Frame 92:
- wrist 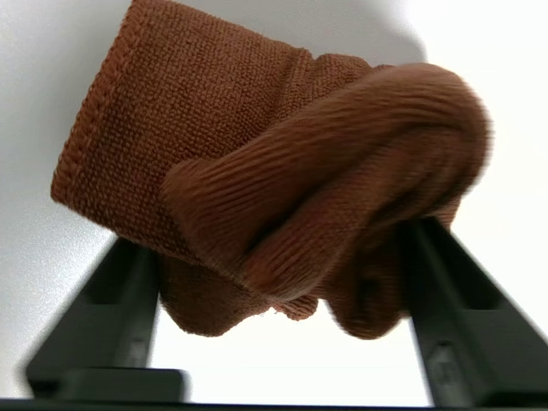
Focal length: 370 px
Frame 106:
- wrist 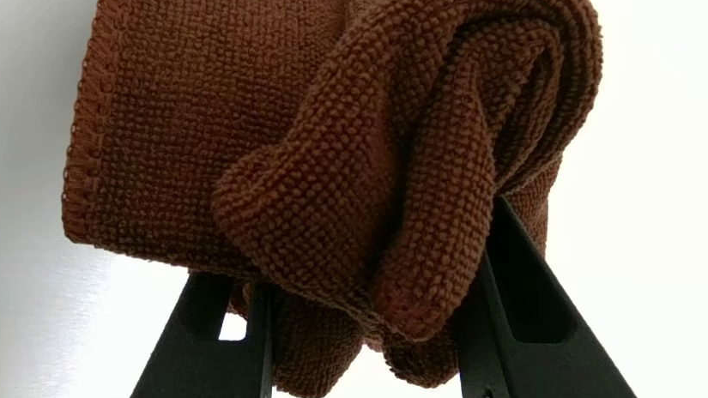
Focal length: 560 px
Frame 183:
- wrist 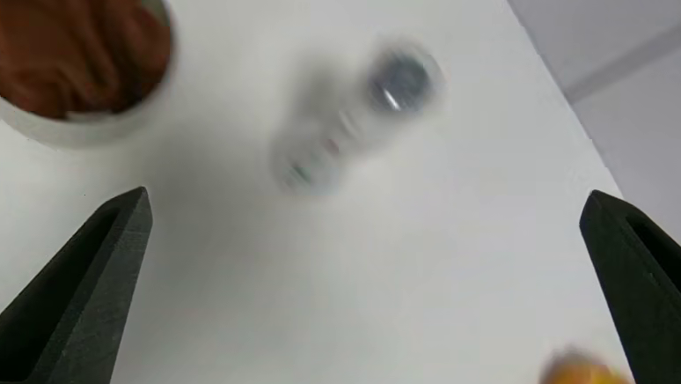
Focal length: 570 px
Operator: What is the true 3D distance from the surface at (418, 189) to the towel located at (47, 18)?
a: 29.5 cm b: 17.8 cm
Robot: a: 29.5 cm
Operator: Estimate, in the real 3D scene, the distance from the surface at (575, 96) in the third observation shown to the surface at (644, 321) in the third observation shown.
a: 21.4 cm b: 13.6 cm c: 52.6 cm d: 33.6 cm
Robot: c: 52.6 cm
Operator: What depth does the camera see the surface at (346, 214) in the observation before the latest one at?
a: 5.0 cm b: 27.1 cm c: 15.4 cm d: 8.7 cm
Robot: d: 8.7 cm
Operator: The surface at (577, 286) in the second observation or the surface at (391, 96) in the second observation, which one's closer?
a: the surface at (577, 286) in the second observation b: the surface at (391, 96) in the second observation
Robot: b: the surface at (391, 96) in the second observation
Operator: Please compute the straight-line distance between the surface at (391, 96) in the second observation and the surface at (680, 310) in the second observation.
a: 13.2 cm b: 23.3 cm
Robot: b: 23.3 cm
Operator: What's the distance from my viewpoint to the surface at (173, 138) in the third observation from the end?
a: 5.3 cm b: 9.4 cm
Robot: b: 9.4 cm
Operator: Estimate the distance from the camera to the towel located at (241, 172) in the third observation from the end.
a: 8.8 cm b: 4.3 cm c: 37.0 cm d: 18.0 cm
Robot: a: 8.8 cm
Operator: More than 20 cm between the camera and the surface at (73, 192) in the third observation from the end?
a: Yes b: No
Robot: b: No
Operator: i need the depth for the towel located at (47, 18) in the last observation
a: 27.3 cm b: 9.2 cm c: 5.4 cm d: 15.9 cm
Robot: a: 27.3 cm
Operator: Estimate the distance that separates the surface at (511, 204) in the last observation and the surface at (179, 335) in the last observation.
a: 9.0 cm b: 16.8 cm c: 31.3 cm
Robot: c: 31.3 cm
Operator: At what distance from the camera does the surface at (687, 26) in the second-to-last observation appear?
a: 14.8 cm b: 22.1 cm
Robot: b: 22.1 cm
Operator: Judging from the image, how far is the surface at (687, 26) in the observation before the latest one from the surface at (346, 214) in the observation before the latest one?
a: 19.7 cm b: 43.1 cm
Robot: a: 19.7 cm
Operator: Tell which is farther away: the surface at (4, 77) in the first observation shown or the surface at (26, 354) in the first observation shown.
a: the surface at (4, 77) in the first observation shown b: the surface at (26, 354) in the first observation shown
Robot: b: the surface at (26, 354) in the first observation shown
